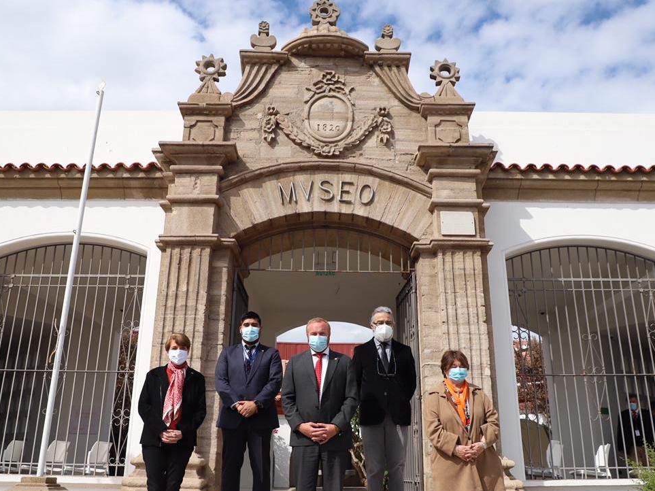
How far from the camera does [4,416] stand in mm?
10029

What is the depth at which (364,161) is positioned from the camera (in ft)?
23.7

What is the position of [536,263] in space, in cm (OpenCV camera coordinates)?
(330, 28, 967)

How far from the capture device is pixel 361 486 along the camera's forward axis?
11.1 meters

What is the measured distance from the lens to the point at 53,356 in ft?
27.3

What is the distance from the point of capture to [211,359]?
6.40 m

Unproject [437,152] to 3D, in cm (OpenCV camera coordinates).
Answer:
(126, -106, 700)

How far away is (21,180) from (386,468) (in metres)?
5.51

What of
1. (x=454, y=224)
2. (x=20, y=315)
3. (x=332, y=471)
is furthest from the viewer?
(x=20, y=315)

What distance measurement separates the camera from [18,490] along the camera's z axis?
5.50 m

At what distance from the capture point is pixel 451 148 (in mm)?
6994

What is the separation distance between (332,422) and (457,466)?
1009 millimetres

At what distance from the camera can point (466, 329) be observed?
255 inches

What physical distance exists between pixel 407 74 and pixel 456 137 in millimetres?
1160

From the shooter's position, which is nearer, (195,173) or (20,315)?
(195,173)

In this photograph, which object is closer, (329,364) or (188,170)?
(329,364)

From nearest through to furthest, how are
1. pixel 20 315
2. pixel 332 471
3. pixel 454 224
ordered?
pixel 332 471 → pixel 454 224 → pixel 20 315

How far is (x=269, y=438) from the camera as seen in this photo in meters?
5.17

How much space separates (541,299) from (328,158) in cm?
559

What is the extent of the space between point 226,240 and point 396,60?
10.6ft

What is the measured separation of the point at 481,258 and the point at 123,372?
4240mm

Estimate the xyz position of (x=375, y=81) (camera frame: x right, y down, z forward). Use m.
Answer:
(0.61, -2.07, 7.76)

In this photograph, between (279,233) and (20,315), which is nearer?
(279,233)
